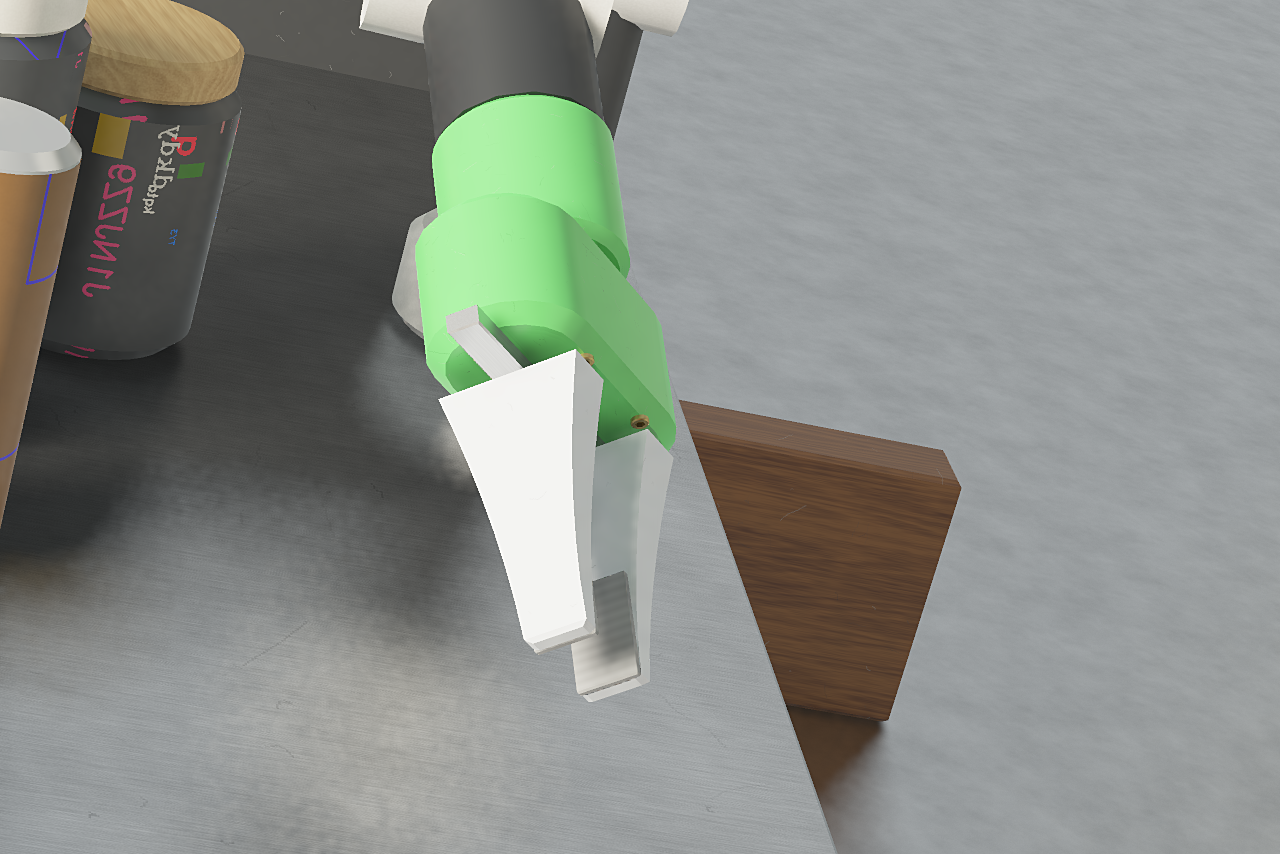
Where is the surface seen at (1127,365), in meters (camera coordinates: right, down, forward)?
(0.518, -0.065, 4.295)

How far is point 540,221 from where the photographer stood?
104.2cm

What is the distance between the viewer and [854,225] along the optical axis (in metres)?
4.49

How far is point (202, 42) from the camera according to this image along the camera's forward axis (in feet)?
4.41

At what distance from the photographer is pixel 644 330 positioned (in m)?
1.08

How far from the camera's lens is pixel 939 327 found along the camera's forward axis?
4.25m

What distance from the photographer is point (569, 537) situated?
101.0cm

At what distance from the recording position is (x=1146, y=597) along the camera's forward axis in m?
3.71

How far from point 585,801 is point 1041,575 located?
2.57m

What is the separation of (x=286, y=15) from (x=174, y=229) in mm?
369

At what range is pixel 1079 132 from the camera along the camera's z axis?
5.07 metres

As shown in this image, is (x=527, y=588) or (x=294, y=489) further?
(x=294, y=489)

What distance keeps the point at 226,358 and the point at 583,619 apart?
0.41 m

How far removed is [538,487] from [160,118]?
0.35m

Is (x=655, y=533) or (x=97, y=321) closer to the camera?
(x=655, y=533)

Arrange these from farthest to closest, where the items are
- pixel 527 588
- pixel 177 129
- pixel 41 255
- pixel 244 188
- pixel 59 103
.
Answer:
pixel 244 188 → pixel 177 129 → pixel 59 103 → pixel 41 255 → pixel 527 588

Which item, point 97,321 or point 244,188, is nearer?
point 97,321

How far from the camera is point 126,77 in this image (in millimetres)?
1314

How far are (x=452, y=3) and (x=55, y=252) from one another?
0.452ft

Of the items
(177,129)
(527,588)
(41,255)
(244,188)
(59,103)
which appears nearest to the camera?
(527,588)

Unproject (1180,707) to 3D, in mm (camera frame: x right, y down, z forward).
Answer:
(467, 243, 3498)

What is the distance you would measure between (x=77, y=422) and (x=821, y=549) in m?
1.96

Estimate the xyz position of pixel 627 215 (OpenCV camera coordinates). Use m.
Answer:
(-0.013, -0.226, 4.323)
